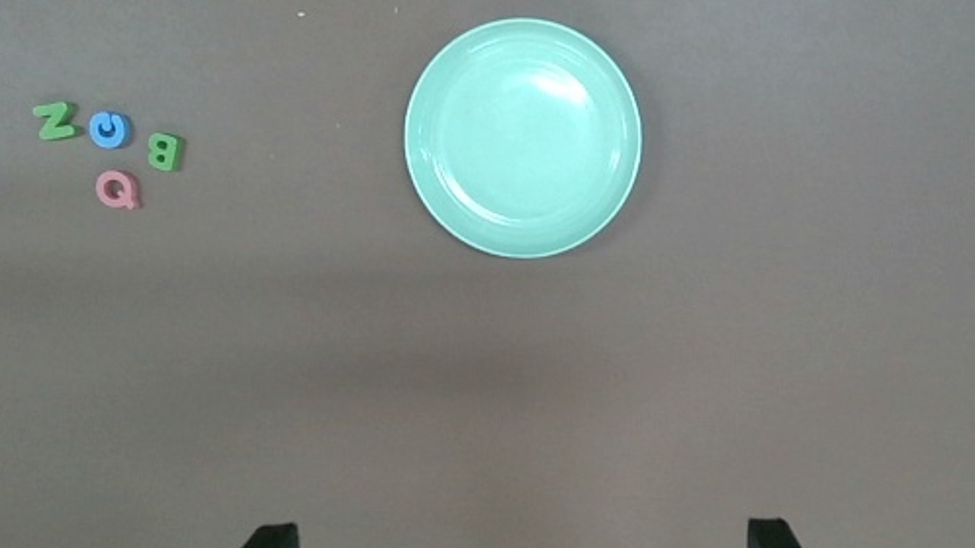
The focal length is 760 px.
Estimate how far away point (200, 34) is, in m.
0.65
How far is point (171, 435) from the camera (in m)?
0.72
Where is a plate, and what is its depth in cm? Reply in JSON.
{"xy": [523, 114], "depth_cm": 65.0}
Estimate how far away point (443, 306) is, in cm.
68.5
